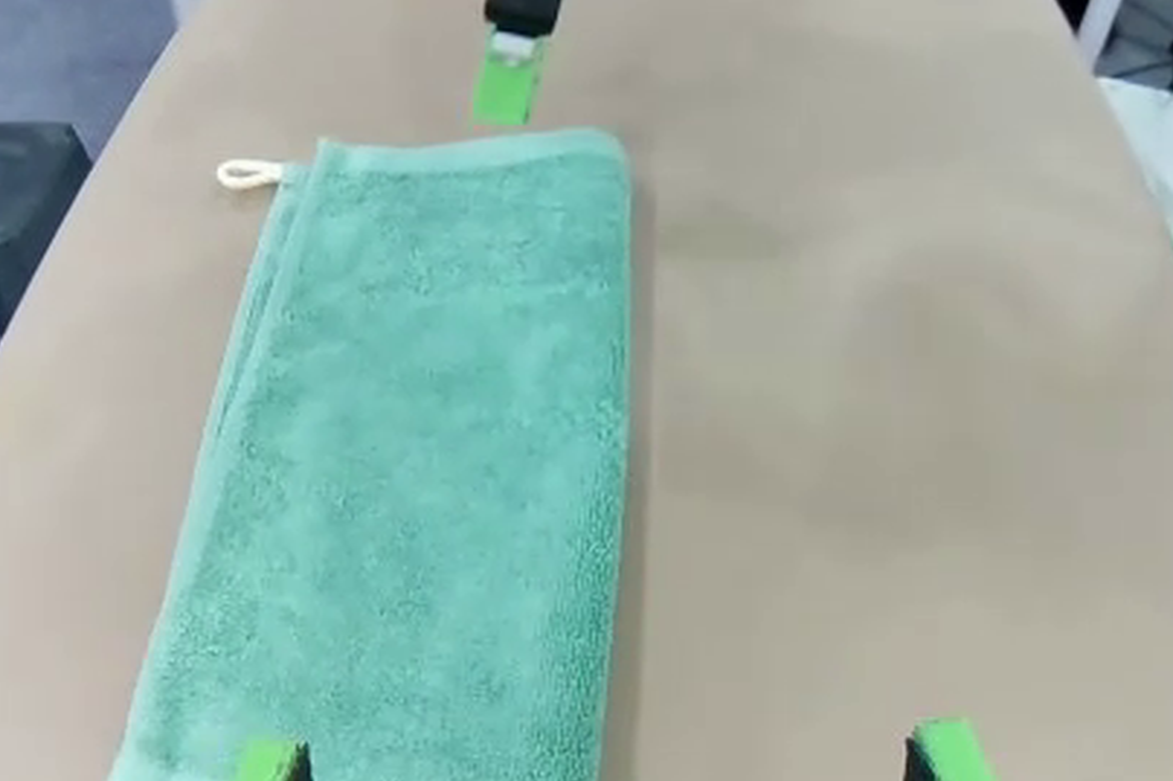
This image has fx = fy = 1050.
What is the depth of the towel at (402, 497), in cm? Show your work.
Real size ~ 17.2 cm
Edge pixels: (194, 477), (622, 520)
Size in the image = sqrt((622 - 194)**2 + (520 - 477)**2) = 430 px
Distance = focal length * real size / size in the image = 1050 * 17.2 / 430 = 42.0 cm
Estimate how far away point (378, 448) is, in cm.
41.3
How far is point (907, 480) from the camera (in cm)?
42.4
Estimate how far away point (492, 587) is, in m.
0.378
